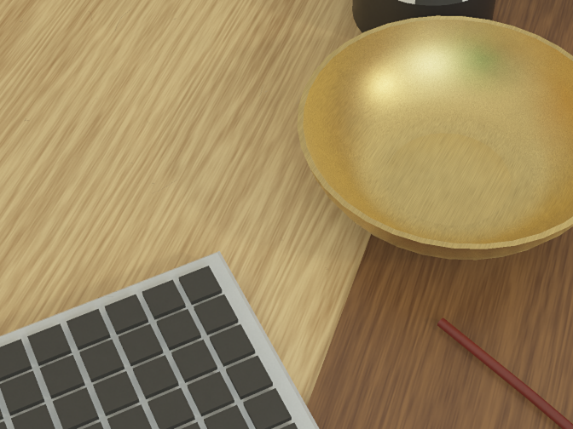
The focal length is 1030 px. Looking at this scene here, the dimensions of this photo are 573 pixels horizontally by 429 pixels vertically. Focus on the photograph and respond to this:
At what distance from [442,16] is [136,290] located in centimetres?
22.9

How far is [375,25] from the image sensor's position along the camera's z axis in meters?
0.620

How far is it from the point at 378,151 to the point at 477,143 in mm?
55

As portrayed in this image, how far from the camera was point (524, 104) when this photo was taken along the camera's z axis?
1.875ft

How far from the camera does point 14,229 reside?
0.545 metres

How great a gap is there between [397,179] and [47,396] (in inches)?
8.51

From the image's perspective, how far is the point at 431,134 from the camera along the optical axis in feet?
1.892

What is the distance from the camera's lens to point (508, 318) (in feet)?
1.652

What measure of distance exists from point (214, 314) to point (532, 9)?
30.5 cm

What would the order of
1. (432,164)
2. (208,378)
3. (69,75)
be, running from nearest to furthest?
(208,378)
(432,164)
(69,75)

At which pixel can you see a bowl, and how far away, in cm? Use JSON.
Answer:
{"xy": [460, 136], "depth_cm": 57.5}

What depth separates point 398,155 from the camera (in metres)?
0.567

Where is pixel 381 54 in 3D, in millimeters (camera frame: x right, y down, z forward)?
(53, -89, 574)

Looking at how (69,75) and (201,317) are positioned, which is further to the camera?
(69,75)

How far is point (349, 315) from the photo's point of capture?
0.506 m

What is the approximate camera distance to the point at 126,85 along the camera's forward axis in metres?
0.613

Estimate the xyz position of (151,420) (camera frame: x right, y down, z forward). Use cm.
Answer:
(-6.0, 9.1, 45.6)
